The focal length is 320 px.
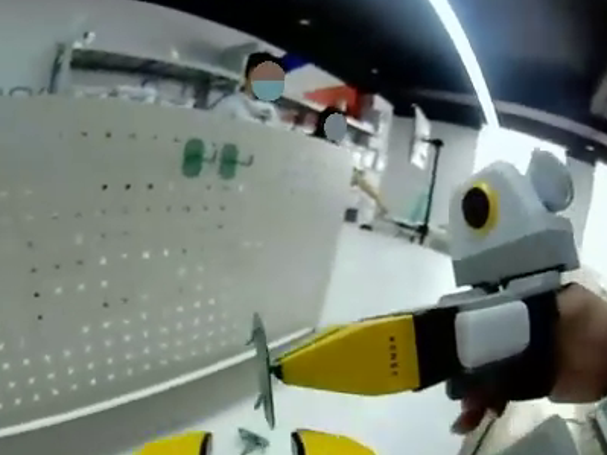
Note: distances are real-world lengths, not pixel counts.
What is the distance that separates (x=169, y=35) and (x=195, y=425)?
10.367ft

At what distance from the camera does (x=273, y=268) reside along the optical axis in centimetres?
50.4

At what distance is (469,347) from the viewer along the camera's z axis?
0.323 ft

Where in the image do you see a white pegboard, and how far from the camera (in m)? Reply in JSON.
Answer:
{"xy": [90, 257], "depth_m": 0.274}

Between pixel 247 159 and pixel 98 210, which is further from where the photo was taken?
pixel 247 159

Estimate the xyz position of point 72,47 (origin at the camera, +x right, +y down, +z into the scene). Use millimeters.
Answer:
(-1388, -1264, 1467)

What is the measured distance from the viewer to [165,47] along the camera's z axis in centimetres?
247.6

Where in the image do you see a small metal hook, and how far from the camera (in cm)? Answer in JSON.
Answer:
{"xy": [250, 443], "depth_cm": 32.4}

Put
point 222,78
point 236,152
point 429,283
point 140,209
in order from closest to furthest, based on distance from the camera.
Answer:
point 140,209 → point 236,152 → point 429,283 → point 222,78

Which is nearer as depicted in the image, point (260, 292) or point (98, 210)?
point (98, 210)

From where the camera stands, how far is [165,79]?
250.7 centimetres

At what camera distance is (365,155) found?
14.993 ft

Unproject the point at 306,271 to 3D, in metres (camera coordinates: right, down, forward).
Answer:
(0.006, 0.079, 0.580)

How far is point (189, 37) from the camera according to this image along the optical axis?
2624 millimetres

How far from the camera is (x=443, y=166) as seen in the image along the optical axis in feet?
16.577

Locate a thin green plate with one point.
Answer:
(260, 369)

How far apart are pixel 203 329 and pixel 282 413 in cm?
16.4

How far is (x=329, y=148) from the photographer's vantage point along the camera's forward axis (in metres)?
0.546

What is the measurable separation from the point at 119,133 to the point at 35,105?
9.2 centimetres

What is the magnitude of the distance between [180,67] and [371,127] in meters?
3.049
